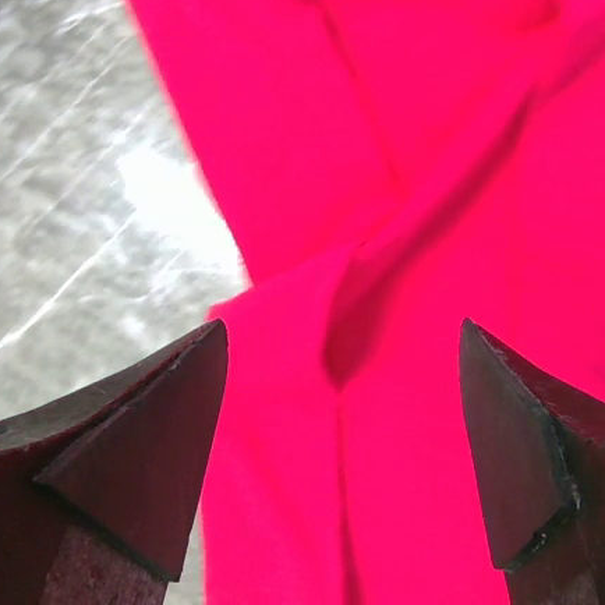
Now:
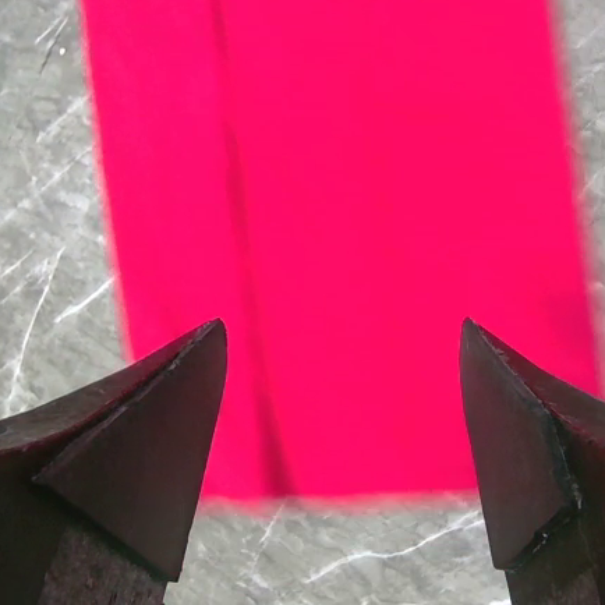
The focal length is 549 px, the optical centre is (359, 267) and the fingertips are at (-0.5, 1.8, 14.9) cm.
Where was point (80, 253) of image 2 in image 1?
[13, 278]
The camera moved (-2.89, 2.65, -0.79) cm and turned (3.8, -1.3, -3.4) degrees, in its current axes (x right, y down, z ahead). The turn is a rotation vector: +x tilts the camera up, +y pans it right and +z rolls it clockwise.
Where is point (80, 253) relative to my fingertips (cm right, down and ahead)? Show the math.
Match in image 1: (13, 278)
Lens distortion: small
With the camera's turn undone = (13, 278) rotated by (-3.8, 1.3, 3.4) degrees = (28, 294)
Shift in x = 28 − 80 = -52 px
Pixels from centre = 28 − 359 = -331 px
Depth = (focal length × move right − pixels from centre × move ahead) / shift = (549 × (-2.89) − (-331) × (-0.79)) / (-52) = (-1586.61 − 261.49) / (-52) = -1848.1 / (-52) = 35.5 cm
Right of the camera ≈ -18.2 cm
Down from the camera ≈ -1.0 cm
Offset = (right, down, depth) − fingertips = (-18.2, -1.0, 35.5) − (-0.5, 1.8, 14.9) = (-17.7, -2.8, 20.6) cm
Between the fingers? no
